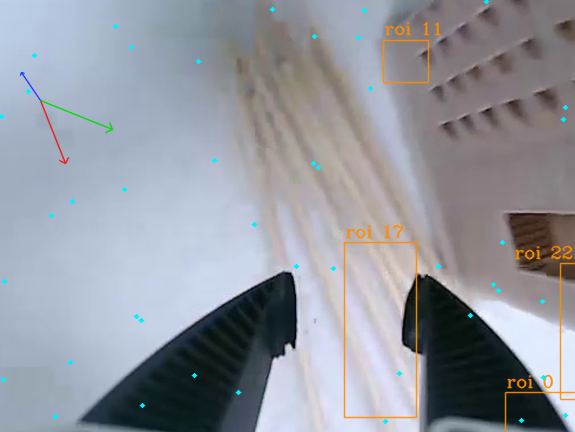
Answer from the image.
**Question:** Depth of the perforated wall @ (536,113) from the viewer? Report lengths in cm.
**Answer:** 15.4

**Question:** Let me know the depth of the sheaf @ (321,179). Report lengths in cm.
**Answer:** 22.8

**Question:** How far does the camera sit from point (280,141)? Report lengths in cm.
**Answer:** 22.6

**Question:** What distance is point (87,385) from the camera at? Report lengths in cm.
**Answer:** 21.4

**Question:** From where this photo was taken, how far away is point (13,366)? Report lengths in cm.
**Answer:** 21.0

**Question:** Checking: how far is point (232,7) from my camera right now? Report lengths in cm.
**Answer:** 22.6

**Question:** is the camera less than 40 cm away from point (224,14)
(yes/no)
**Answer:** yes

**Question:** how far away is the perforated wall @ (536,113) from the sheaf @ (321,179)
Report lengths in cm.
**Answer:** 9.7

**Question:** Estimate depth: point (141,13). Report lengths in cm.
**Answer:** 22.0

